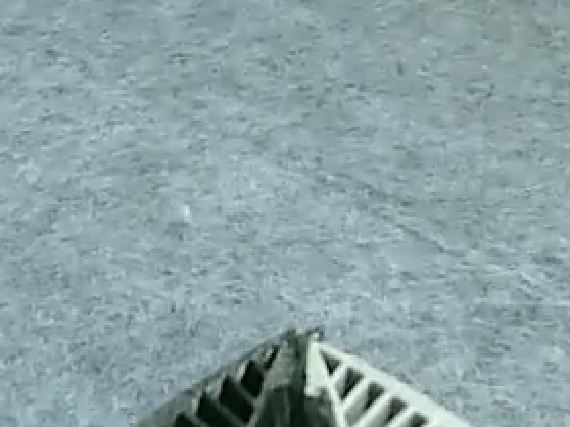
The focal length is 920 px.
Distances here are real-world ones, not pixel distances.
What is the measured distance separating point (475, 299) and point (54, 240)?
10.9 centimetres

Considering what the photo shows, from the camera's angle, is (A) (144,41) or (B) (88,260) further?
(A) (144,41)

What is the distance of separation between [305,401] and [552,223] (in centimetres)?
13.6

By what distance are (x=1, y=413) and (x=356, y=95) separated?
130mm

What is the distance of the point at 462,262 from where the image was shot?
23.2cm

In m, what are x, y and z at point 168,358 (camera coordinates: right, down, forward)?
(-0.027, 0.034, 0.221)

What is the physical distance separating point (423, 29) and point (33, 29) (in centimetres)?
12.2

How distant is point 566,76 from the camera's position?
270 millimetres

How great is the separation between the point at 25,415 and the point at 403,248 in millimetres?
98

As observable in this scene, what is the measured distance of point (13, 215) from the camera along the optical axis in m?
0.251

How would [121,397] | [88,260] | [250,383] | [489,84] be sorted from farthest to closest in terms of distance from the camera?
[489,84] > [88,260] > [121,397] > [250,383]

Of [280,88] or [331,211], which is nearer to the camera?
[331,211]

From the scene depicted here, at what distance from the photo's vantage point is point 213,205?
248 millimetres

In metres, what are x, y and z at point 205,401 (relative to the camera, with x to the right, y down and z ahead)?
(-0.010, 0.023, 0.114)

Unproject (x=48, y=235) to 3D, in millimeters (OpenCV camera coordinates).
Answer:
(-61, 6, 246)

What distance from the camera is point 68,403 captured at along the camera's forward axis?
0.215 meters

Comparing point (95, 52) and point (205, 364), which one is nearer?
point (205, 364)

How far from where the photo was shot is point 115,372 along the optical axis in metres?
0.219

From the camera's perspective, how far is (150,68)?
0.928 feet

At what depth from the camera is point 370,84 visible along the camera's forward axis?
10.74 inches

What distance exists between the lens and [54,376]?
22.0cm

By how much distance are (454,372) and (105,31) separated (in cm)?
15.7

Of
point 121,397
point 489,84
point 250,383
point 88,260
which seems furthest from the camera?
point 489,84
